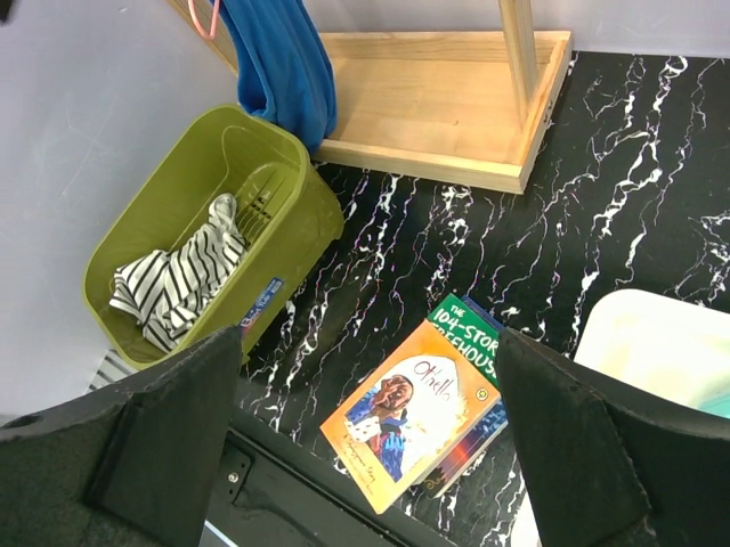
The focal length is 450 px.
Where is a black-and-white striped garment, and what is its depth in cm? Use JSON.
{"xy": [165, 290], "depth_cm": 70.1}
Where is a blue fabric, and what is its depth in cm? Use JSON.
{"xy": [285, 68], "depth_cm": 57.8}
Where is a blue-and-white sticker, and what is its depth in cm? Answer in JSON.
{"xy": [262, 302], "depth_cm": 65.1}
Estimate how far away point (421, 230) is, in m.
0.675
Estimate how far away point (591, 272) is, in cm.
56.0
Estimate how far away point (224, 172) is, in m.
0.788
